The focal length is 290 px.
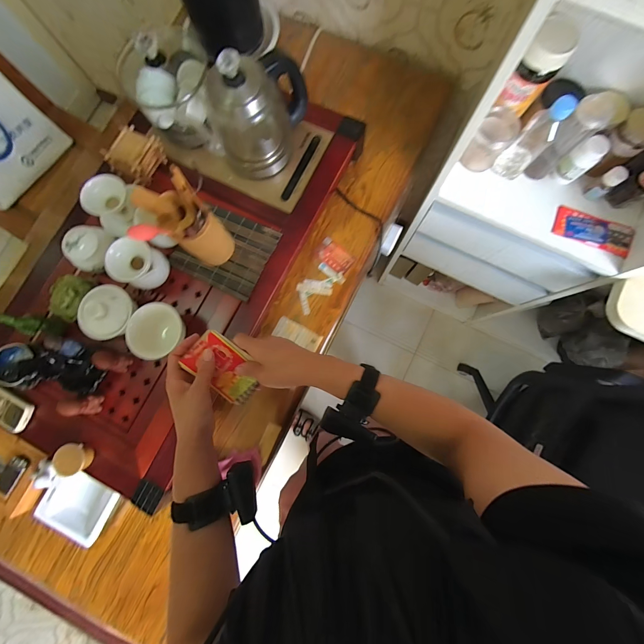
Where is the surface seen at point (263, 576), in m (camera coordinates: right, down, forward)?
(-0.045, 0.199, 0.228)

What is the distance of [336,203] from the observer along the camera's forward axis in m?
0.669

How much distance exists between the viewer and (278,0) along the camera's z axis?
741 mm

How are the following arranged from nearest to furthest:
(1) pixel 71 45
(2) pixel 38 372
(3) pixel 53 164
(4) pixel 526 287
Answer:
(2) pixel 38 372
(4) pixel 526 287
(3) pixel 53 164
(1) pixel 71 45

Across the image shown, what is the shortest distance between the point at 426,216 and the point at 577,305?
2.760 ft

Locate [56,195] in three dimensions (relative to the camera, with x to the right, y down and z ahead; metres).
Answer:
(-1.001, -0.478, 1.102)

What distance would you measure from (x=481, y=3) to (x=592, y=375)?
2.912ft

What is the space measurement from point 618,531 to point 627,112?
0.766 meters

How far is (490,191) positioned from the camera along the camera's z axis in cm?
74.9

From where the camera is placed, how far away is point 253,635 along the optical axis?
199mm

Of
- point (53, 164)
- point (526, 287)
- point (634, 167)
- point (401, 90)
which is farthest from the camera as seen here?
point (53, 164)

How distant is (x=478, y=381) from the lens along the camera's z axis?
4.143ft

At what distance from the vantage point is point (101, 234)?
1.809ft

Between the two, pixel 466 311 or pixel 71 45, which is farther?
pixel 71 45

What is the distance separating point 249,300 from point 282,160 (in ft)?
0.997

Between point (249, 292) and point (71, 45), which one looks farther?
point (71, 45)

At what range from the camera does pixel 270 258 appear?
22.96 inches

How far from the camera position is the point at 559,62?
0.522 meters

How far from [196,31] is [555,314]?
1519 millimetres

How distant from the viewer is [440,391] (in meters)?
1.324

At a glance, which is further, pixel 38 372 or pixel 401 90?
pixel 401 90

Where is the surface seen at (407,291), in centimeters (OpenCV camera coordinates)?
(39.4, -14.1, 134.5)

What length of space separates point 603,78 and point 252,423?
3.242 ft
